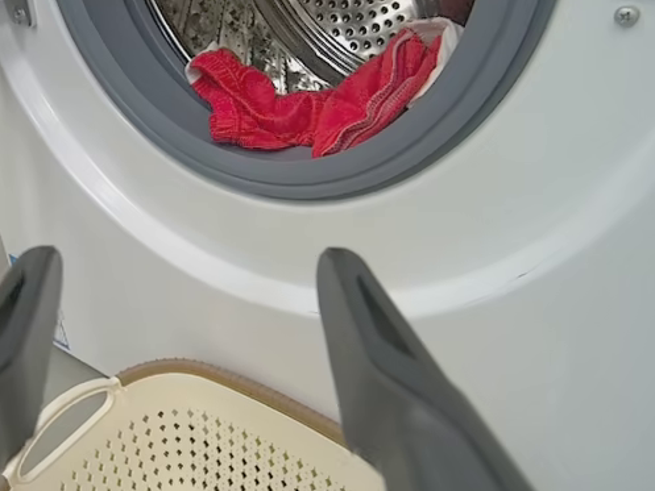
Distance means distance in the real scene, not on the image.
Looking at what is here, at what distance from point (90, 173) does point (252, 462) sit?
25.9 centimetres

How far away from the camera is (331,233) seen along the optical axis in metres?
0.420

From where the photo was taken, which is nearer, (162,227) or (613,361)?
(613,361)

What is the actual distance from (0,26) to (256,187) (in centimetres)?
24.5

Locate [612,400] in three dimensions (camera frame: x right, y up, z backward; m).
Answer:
(0.134, -0.074, -0.367)

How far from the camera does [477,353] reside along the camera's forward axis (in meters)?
0.388

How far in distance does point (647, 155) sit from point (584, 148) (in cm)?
2.5

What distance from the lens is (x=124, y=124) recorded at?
458 mm

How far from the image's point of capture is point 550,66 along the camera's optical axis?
30.8 cm

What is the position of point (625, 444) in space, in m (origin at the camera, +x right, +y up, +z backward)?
(0.144, -0.097, -0.378)

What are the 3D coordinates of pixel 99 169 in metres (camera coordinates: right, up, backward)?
(-0.181, 0.059, -0.491)

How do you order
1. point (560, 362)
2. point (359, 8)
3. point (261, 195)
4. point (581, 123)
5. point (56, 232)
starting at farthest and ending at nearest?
1. point (359, 8)
2. point (56, 232)
3. point (261, 195)
4. point (560, 362)
5. point (581, 123)

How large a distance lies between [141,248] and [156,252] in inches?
0.57

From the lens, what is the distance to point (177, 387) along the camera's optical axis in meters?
0.511

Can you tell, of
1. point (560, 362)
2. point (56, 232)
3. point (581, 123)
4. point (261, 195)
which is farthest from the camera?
point (56, 232)

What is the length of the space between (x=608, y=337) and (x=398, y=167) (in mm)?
126

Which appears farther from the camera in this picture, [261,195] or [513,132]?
[261,195]

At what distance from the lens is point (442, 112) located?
340 millimetres

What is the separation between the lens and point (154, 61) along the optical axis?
1.529 feet

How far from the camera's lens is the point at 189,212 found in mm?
471

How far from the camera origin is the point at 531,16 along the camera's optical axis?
0.297m

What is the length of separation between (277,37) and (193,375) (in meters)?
0.376
